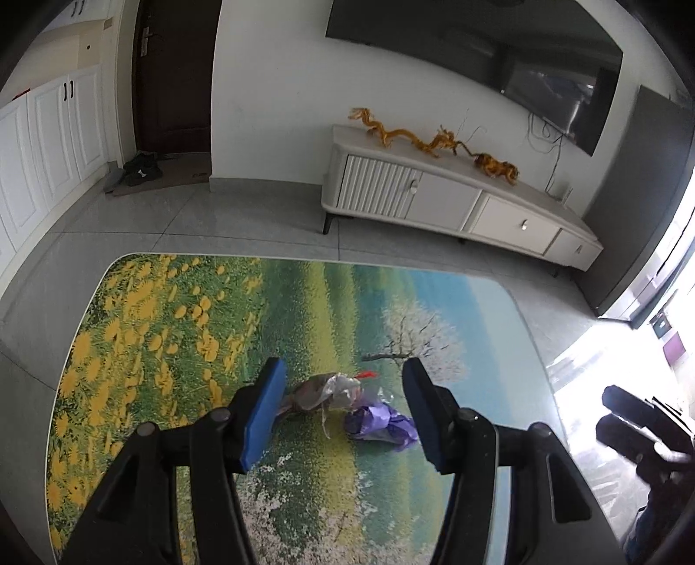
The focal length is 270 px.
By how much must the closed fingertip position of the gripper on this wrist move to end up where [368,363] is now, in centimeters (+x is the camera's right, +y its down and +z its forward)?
(2.4, 3.2, 11.5)

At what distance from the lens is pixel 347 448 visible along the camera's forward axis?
0.621 ft

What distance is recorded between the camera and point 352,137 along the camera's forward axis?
909 mm

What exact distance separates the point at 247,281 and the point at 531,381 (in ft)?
1.184

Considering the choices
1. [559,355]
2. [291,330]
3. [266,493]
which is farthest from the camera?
[559,355]

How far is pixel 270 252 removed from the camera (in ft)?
3.270

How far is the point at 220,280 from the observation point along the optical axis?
0.277m

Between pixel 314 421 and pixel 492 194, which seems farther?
pixel 492 194

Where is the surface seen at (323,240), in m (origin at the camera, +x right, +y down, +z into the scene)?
(-0.085, -0.216, 1.098)

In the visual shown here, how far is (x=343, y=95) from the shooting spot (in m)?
0.900

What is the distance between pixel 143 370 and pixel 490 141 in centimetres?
148.7

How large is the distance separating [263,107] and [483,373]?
1.232 meters

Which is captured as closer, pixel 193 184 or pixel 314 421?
pixel 314 421

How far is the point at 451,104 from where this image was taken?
2.952ft

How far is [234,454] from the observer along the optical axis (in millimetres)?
63

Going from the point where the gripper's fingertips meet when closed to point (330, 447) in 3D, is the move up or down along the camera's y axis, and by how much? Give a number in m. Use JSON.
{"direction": "down", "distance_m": 0.088}

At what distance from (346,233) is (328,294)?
35.85 inches

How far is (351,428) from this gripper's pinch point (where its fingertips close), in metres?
0.079

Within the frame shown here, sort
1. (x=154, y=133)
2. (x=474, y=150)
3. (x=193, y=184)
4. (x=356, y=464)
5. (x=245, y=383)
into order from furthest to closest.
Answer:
1. (x=154, y=133)
2. (x=193, y=184)
3. (x=474, y=150)
4. (x=245, y=383)
5. (x=356, y=464)

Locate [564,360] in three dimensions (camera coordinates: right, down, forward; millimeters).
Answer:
(1056, 320, 919)

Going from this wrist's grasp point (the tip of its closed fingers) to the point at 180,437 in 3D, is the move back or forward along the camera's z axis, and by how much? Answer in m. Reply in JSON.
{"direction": "back", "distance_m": 0.065}

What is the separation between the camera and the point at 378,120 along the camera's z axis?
98.8cm

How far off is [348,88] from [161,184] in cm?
118.3

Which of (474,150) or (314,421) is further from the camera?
(474,150)

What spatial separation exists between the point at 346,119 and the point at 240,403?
1.206 meters

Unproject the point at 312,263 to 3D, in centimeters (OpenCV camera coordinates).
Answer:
(-3.7, -3.6, 31.9)

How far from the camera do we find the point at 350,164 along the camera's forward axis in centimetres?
88.4
